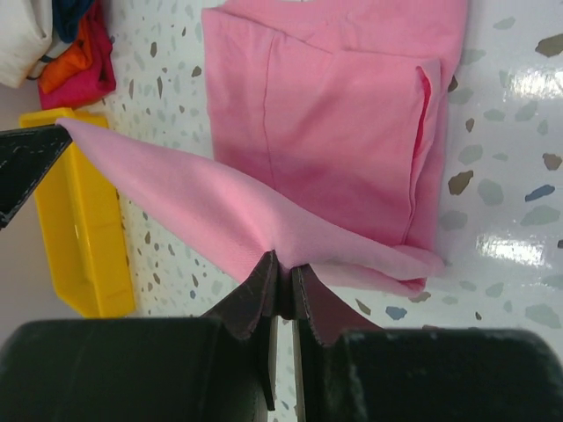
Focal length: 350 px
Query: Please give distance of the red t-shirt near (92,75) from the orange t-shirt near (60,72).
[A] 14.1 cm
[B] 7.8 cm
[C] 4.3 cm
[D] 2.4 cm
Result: [B]
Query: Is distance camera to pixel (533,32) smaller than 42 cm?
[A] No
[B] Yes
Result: [B]
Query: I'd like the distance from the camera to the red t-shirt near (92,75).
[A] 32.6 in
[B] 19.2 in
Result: [B]
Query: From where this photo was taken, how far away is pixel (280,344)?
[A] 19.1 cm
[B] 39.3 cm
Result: [B]
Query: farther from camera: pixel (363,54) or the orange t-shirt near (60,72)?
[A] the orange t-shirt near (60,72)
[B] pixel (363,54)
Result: [A]
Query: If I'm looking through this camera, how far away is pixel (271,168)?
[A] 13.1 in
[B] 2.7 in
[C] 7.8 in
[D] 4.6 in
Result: [A]
